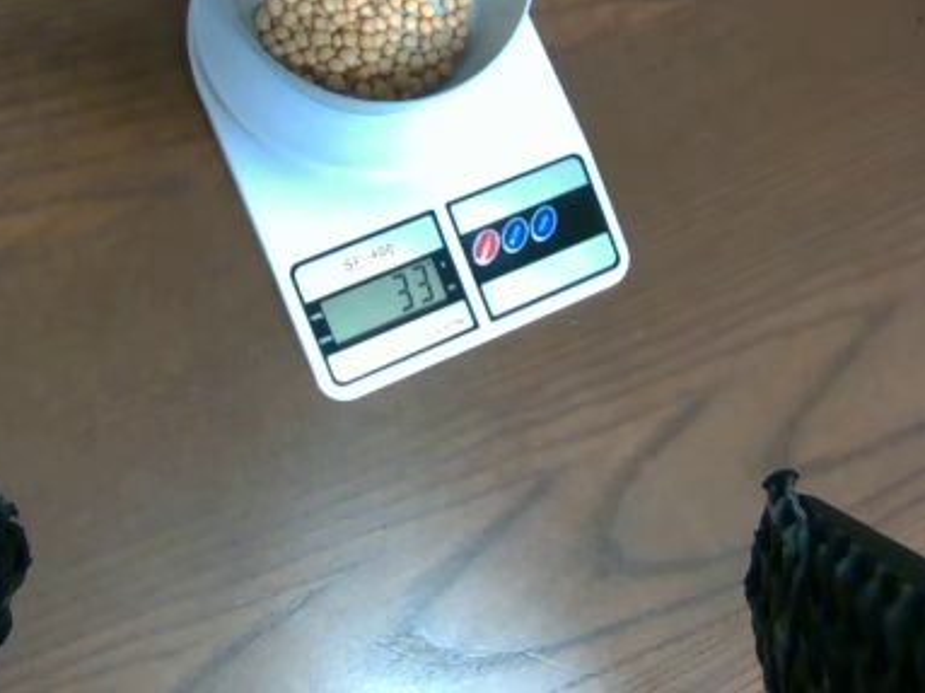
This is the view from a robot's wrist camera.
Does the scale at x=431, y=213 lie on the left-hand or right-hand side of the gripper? right
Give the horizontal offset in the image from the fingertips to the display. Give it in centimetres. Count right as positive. 0.5
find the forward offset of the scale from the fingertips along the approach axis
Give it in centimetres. 24.6
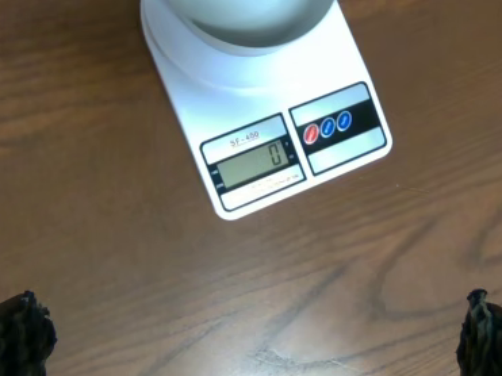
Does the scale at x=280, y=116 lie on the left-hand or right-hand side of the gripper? right
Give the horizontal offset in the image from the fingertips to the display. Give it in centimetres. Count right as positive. -0.9
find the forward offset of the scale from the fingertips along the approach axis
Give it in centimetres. 24.9
